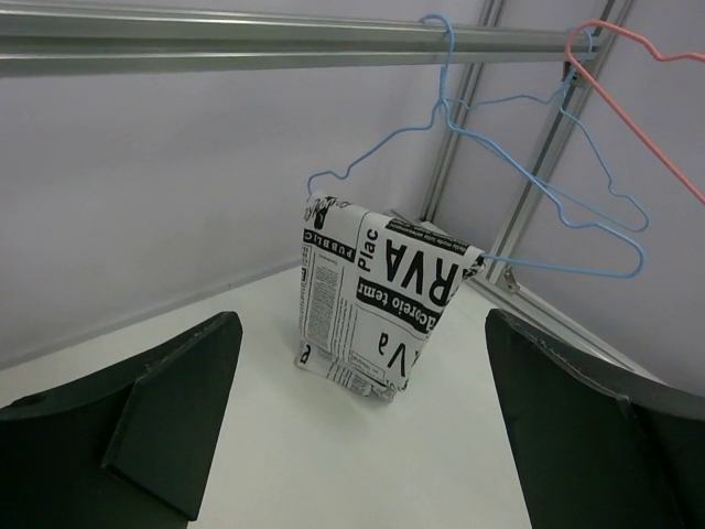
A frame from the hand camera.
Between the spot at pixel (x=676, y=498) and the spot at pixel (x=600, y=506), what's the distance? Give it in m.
0.019 meters.
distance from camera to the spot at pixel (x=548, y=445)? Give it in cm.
9.8 centimeters.
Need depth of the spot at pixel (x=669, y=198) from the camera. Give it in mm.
737 millimeters.
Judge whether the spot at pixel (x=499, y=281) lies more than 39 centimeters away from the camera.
Yes.
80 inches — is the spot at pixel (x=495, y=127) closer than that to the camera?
Yes.
